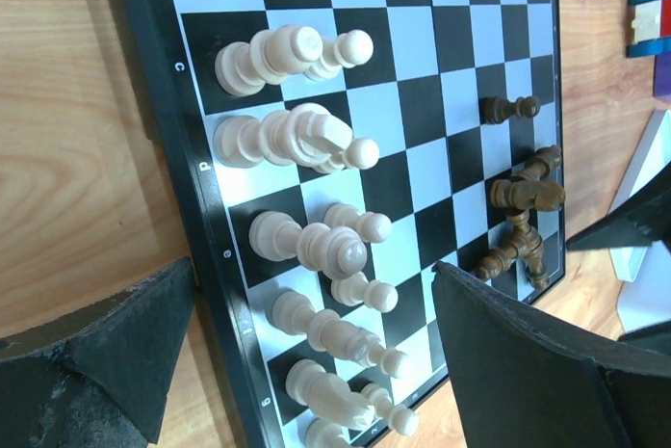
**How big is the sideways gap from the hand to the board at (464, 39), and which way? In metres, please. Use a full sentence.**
With respect to the gripper tips, the lateral displacement of the board at (464, 39) is 0.078 m to the right.

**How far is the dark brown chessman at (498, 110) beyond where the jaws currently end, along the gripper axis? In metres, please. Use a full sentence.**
Measured along the approach axis, the fingertips are short of the dark brown chessman at (498, 110) by 0.113 m.

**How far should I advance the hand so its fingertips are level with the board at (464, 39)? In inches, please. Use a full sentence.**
The remaining forward travel before the fingers are even with the board at (464, 39) is 5.1 in.

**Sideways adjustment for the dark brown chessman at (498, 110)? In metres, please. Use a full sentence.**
The side-to-side move that centers the gripper on the dark brown chessman at (498, 110) is 0.102 m to the right.

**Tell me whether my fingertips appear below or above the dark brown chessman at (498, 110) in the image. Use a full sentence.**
In the image, the fingertips are below the dark brown chessman at (498, 110).

